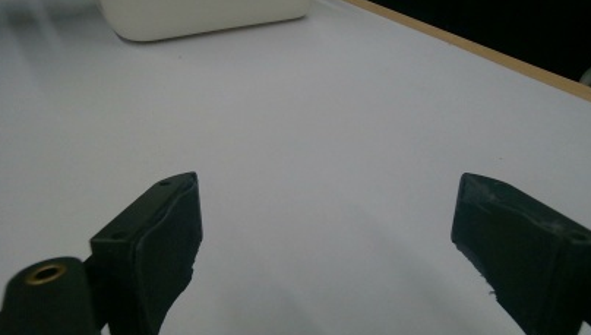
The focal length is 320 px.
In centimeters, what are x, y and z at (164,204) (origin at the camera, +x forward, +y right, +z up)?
(7.7, -3.2, -0.9)

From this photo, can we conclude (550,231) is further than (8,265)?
No

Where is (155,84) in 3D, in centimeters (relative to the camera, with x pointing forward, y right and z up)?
(27.5, -12.0, 7.2)

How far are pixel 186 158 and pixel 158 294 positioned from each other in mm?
149

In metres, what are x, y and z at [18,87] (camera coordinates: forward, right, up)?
(0.257, -0.223, 0.065)

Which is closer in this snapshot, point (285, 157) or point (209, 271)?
point (209, 271)

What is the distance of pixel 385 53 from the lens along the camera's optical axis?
1.172 feet

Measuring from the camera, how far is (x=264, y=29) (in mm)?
381

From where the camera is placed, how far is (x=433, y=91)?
11.87 inches

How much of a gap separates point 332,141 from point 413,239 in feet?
0.30

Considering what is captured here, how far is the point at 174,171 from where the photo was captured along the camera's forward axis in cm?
20.0

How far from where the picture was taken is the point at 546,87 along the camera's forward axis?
0.33 metres

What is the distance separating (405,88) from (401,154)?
10.1cm

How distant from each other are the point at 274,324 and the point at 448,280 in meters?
0.09

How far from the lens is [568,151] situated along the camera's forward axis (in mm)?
246

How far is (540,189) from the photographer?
212 millimetres

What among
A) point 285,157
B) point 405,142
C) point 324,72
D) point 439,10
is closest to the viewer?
point 285,157

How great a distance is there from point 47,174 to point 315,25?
0.33 m

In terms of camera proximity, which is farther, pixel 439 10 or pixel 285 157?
pixel 439 10

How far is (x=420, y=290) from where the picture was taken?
15.4cm

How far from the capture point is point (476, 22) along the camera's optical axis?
4.181 feet

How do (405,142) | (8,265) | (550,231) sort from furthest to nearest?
(405,142), (8,265), (550,231)

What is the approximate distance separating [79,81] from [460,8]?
1414mm
